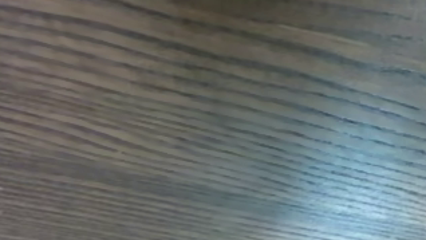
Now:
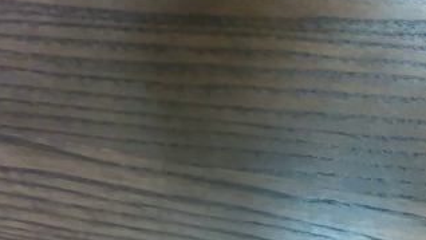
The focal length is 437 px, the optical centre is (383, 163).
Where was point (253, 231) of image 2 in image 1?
[317, 104]
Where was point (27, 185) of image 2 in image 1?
[72, 38]
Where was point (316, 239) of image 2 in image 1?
[386, 117]
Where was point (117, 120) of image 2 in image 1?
out of view
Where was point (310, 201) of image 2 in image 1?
[381, 71]
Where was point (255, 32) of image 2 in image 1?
out of view
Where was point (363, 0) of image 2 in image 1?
out of view
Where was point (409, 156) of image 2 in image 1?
out of view
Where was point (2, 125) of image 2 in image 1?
out of view
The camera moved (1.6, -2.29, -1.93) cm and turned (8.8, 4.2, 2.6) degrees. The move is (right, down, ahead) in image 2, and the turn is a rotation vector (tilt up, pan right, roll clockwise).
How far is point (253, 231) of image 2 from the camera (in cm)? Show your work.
In image 1: (317, 104)
Lens distortion: small
With the camera's turn undone = (317, 104) rotated by (-8.8, -4.2, -2.6) degrees = (283, 175)
Shift in y = 175 − 231 = -56 px
Pixels from centre = 175 − 163 = 12 px
Depth = (focal length × move down − pixels from centre × move ahead) / shift = (437 × (-2.29) − 12 × (-1.93)) / (-56) = (-1000.73 − (-23.16)) / (-56) = -977.57 / (-56) = 17.5 cm
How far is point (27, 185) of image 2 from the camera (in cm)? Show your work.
In image 1: (72, 38)
Lens distortion: too large to triangulate
Depth ≈ 15.9 cm
